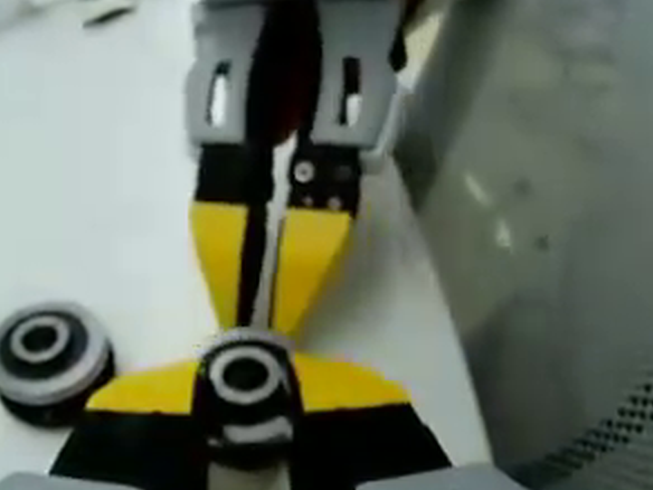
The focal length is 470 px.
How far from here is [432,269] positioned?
199mm

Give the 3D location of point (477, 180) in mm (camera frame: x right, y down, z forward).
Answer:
(83, -32, 248)

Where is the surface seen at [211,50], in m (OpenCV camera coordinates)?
(-0.042, -0.072, 0.163)

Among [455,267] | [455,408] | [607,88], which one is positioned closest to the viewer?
[455,408]

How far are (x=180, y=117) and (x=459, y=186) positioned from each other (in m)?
0.193

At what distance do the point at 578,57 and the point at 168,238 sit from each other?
20.5 cm

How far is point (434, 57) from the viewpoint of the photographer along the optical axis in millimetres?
277

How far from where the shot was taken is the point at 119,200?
22.8cm

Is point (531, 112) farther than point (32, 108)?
No

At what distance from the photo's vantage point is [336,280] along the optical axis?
19.2 centimetres

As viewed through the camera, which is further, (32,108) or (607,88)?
(32,108)

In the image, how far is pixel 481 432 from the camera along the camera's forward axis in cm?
13.9

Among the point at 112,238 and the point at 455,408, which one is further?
the point at 112,238

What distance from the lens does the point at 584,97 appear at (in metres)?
0.180

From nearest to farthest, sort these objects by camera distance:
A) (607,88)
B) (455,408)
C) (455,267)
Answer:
(455,408), (607,88), (455,267)

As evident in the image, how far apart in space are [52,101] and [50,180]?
142 millimetres

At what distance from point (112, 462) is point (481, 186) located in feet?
0.717

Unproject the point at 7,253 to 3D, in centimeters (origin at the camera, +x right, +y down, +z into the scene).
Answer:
(-14.5, 1.1, 18.5)

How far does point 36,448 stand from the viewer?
0.387 ft

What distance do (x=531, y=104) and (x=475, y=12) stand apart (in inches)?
3.04

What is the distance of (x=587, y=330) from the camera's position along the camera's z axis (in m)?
0.159

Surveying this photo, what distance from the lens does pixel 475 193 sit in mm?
248

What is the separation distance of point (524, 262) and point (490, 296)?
0.079ft
